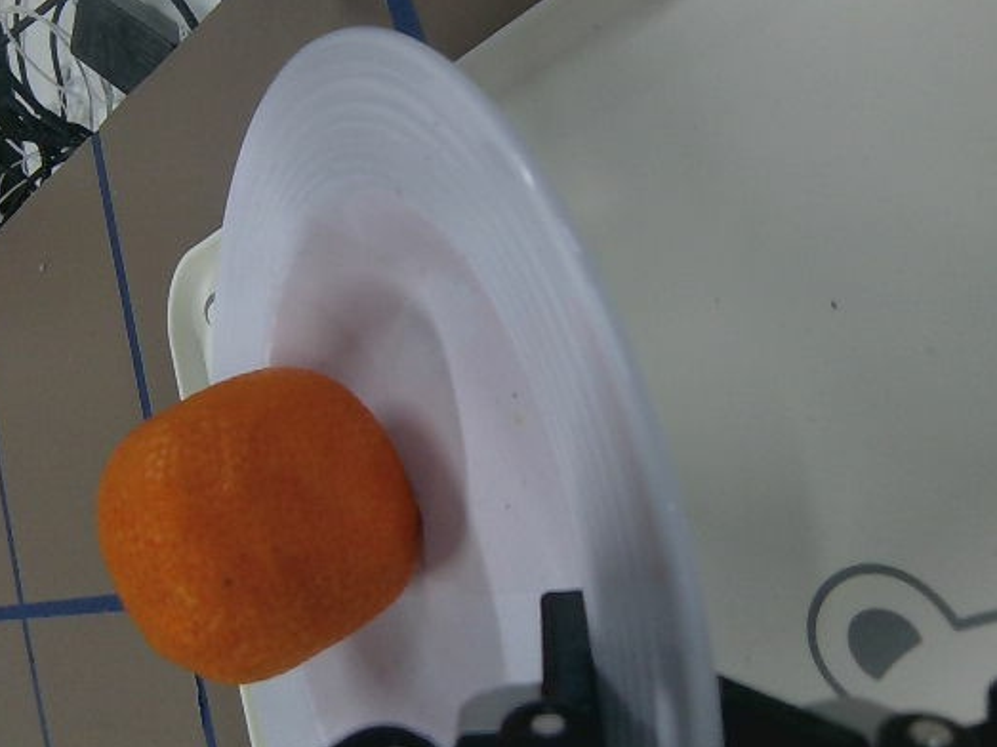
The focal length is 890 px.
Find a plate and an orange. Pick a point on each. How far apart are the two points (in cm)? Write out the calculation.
Plate: pixel (405, 262), depth ≈ 20.6 cm
Orange: pixel (262, 519), depth ≈ 21.3 cm
Difference across the image ≈ 7.1 cm
Depth difference = 21.3 - 20.6 = 0.7 cm
Total distance = sqrt(difference across the image^2 + depth difference^2) = sqrt(7.1^2 + 0.7^2) = 7.1 cm
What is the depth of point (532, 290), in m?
0.139
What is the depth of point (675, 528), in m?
0.125
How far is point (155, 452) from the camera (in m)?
0.217
